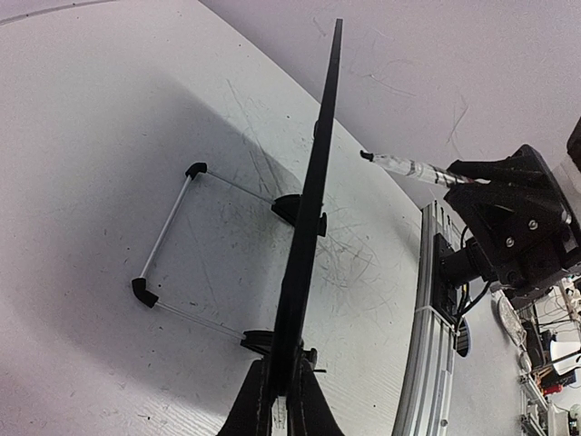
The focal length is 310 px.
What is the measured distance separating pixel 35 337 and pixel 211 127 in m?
0.299

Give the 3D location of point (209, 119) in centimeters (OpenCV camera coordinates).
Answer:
(-9.3, -11.8, 37.4)

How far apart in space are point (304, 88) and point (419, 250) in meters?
0.402

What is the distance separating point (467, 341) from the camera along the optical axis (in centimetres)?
47.1

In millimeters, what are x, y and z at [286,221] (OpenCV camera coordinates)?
(4, 10, 364)

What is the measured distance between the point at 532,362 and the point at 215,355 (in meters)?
0.962

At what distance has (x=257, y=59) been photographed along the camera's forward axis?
54.1 centimetres

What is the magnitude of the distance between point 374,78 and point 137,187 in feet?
1.600

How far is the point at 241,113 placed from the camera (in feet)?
1.371

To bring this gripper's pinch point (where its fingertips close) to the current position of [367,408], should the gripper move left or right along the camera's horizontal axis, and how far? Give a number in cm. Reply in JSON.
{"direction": "right", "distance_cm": 9.4}

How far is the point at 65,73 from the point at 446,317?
642 mm

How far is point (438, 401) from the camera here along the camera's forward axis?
13.44 inches

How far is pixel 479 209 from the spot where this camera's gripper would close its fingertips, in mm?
160

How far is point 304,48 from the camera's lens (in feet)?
1.867

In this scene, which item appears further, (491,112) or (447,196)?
(491,112)

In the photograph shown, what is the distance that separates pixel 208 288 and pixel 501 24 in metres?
0.632

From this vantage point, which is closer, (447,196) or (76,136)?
(447,196)

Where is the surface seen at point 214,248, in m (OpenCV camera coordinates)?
(-0.064, 0.034, 0.286)

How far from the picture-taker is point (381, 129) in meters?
0.601

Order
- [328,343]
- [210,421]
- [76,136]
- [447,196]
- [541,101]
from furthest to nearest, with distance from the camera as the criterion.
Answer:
[541,101], [328,343], [76,136], [210,421], [447,196]

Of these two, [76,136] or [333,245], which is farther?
[333,245]

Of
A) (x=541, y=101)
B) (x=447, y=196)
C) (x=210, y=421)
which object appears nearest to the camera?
(x=447, y=196)

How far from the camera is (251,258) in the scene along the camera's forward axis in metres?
0.306

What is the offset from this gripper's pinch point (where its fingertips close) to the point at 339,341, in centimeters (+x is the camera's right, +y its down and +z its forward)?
(6.2, 9.1, 22.4)

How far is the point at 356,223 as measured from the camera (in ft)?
1.479

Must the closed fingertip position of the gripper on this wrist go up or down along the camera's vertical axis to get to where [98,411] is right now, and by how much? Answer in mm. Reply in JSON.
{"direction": "down", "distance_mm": 85}

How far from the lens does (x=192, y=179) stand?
31.0 centimetres
